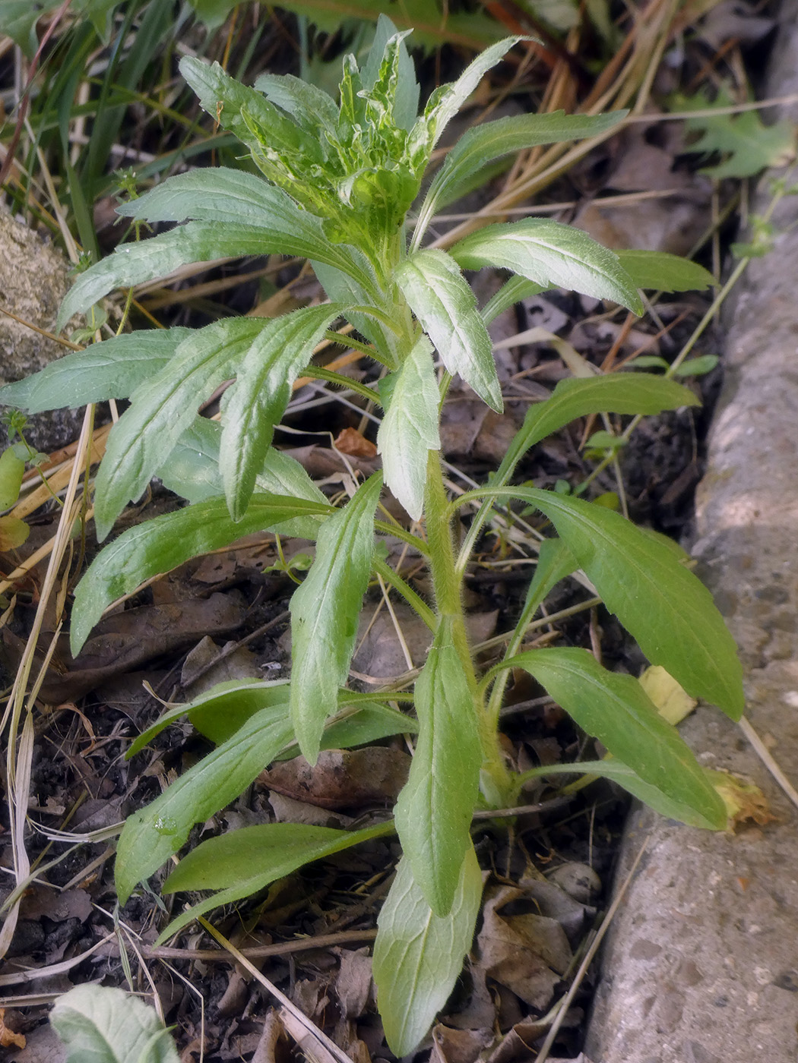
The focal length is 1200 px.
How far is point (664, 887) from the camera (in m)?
0.322
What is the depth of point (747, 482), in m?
0.397
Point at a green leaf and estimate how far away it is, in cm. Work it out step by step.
Location: (210, 250)
Endpoints: (77, 278), (359, 252)
Size in pixels = √((359 - 77)² + (278 - 252)²) = 283 px
True size ≈ 6.6 cm
Depth = focal length × true size / size in pixels = 1200 × 6.6 / 283 = 28.0 cm
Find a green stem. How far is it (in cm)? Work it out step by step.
Location: (460, 635)
Endpoints: (431, 451), (501, 805)
Size in pixels = √((501 - 431)² + (805 - 451)²) = 361 px
True size ≈ 9.9 cm
Depth = focal length × true size / size in pixels = 1200 × 9.9 / 361 = 32.9 cm
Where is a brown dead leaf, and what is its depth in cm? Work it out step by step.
Location: (140, 640)
Endpoints: (42, 687), (242, 597)
Size in pixels = √((242 - 42)² + (687 - 597)²) = 219 px
True size ≈ 7.1 cm
Depth = focal length × true size / size in pixels = 1200 × 7.1 / 219 = 38.9 cm
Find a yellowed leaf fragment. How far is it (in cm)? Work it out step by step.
Location: (667, 694)
Endpoints: (646, 669), (685, 715)
Size in pixels = √((685 - 646)² + (715 - 669)²) = 60 px
True size ≈ 1.9 cm
Depth = focal length × true size / size in pixels = 1200 × 1.9 / 60 = 38.0 cm
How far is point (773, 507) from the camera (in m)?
0.384
